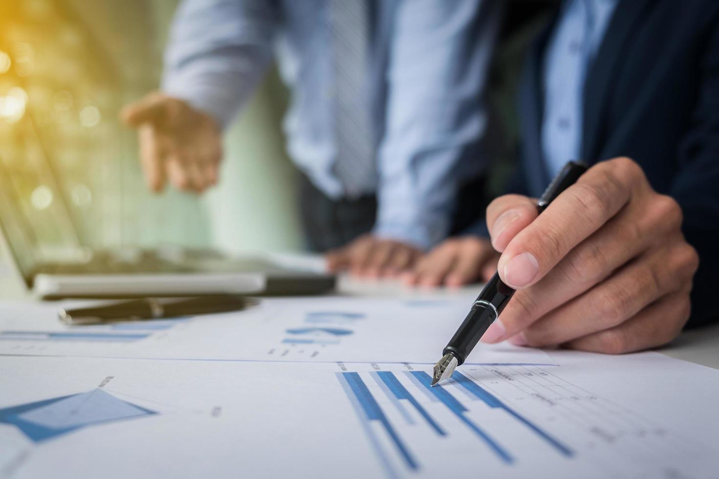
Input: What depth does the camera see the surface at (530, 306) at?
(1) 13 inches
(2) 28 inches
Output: 1
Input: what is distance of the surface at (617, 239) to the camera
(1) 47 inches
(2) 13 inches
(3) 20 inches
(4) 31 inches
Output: 2
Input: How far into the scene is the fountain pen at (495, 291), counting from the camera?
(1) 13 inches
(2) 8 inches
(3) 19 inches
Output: 1
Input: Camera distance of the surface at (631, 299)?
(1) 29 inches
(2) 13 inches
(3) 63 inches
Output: 2
